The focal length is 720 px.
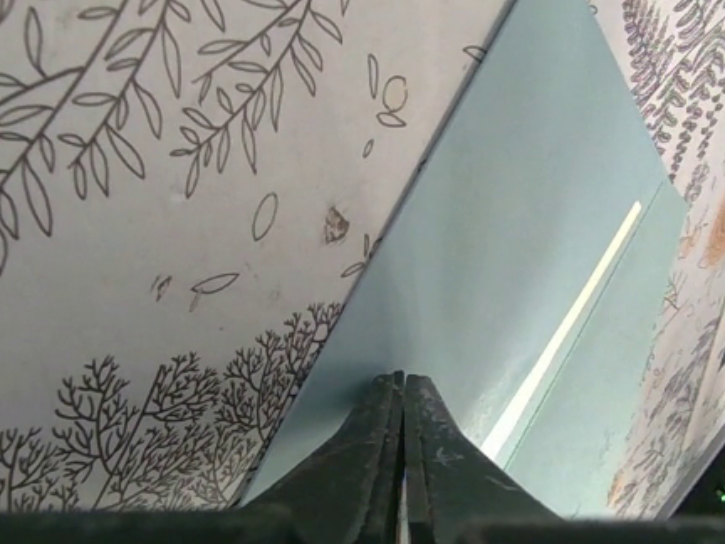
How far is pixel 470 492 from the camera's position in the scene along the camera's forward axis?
83mm

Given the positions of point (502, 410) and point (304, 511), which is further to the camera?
point (502, 410)

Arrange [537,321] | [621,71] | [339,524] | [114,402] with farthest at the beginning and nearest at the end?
[537,321]
[621,71]
[114,402]
[339,524]

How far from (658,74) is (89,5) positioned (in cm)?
15.4

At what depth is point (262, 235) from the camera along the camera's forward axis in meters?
0.111

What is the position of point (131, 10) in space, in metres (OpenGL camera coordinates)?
(-0.026, 0.029, -0.084)

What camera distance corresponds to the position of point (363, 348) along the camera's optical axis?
14.0 cm

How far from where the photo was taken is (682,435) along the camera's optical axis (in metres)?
0.397

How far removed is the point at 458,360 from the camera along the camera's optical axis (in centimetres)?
17.0

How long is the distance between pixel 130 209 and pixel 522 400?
0.144 m

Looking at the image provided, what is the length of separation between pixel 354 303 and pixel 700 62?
13.9 cm

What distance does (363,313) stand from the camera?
0.447 ft

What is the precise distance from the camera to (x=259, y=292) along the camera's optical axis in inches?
4.53

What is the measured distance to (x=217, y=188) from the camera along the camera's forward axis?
0.333 ft

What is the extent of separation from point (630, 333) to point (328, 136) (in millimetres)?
181

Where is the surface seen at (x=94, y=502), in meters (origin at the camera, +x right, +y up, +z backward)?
(-0.039, -0.034, -0.108)

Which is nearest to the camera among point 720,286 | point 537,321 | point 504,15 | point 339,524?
point 339,524

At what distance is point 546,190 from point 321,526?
0.378 feet

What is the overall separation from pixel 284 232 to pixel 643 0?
0.109 meters

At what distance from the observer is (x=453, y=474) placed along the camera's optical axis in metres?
0.089

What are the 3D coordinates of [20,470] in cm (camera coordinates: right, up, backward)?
(-4.5, -2.6, -9.7)

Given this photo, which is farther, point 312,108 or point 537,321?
point 537,321
